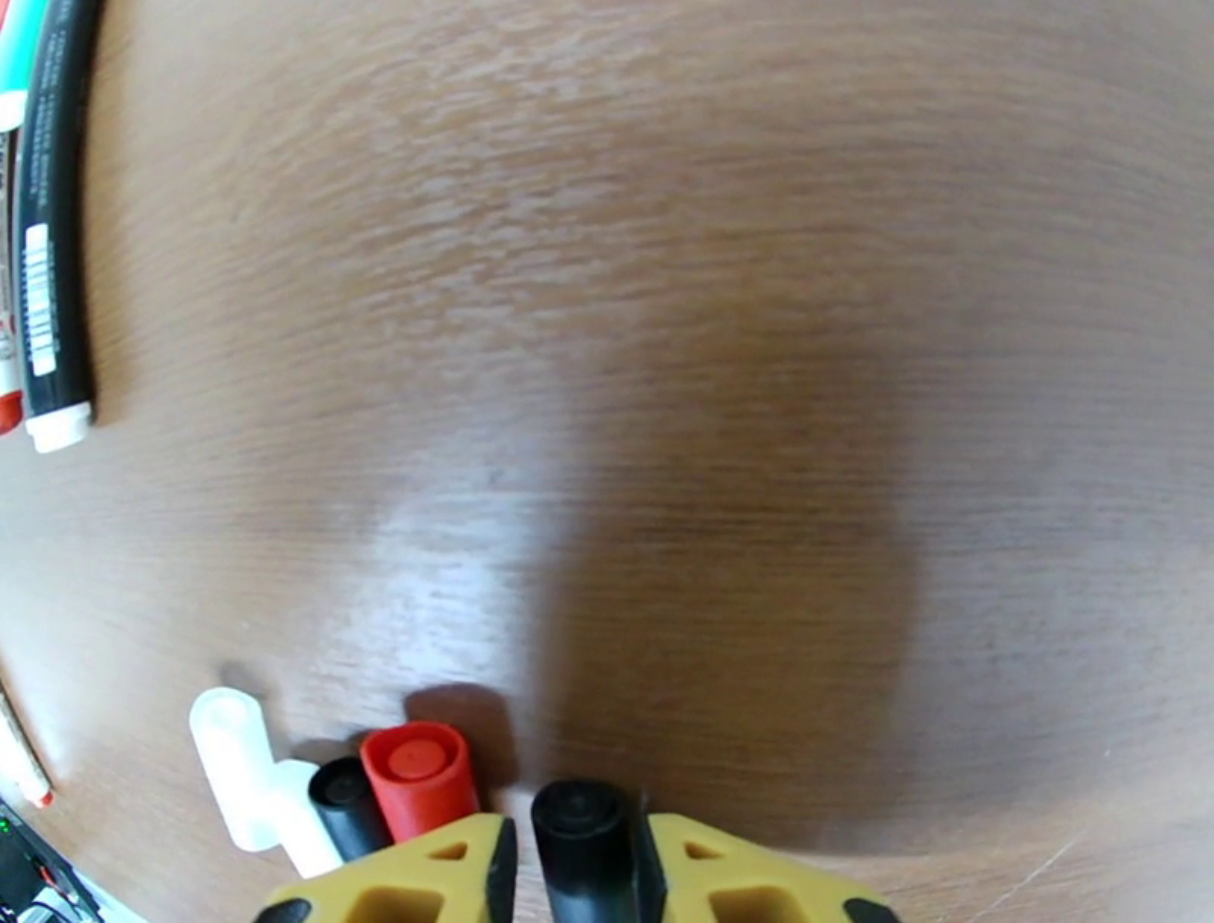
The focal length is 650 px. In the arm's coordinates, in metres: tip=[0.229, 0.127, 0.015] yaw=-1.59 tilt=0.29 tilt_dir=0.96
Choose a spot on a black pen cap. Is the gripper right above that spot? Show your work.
Black pen cap: at (577, 817)
Where the gripper would land: (606, 828)
Gap right in the picture ≈ -0.004 m
Gap up in the picture ≈ 0.005 m
Picture right, in the arm's axes = (cos(yaw), sin(yaw)) = (cos(-1.59), sin(-1.59)) = (-0.019, -1.000)
Picture up, in the arm's axes = (-sin(yaw), cos(yaw)) = (1.000, -0.019)
Move = gap right × picture right + gap up × picture up = -0.004 × (-0.019, -1.000) + 0.005 × (1.000, -0.019) = (0.005, 0.004) m
Target = tip + move = (0.229, 0.127) + (0.005, 0.004) = (0.234, 0.131) m
Length of the move = √(0.005² + 0.004²) = 0.006 m
Lined up (within 0.02 m)? 0.006 < 0.02, so yes
